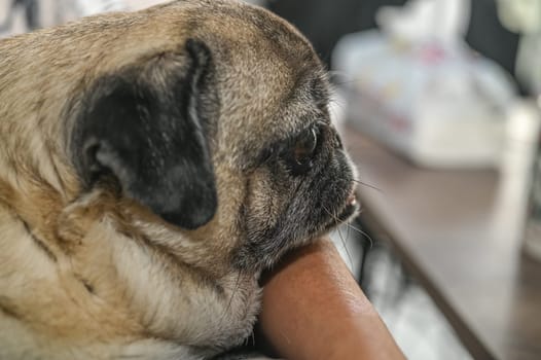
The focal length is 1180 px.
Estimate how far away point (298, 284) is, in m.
0.787
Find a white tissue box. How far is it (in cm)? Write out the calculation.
Position in the image: (426, 101)
Opposite edges: (333, 58), (502, 136)
Apparent size = sqrt((502 - 333)**2 + (136 - 58)**2) = 186 px
Actual size ~ 20.0 cm
Distance from the camera = focal length * actual size / apparent size = 1180 * 20.0 / 186 = 126.9 cm
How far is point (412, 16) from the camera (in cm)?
162.9
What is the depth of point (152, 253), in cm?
76.8
